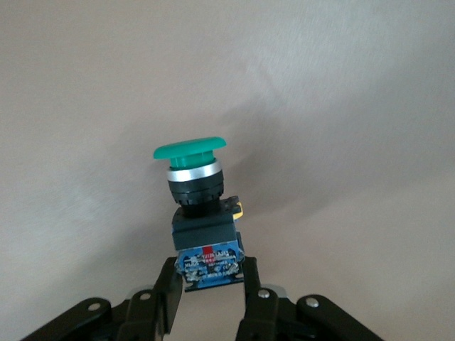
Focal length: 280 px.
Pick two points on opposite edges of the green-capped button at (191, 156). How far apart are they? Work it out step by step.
Real size ≈ 1.4 cm
Endpoints: (188, 141), (193, 167)
Size in pixels = √((193 - 188)² + (167 - 141)²) = 26 px
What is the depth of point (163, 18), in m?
0.187
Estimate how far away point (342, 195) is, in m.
0.210
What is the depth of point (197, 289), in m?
0.149
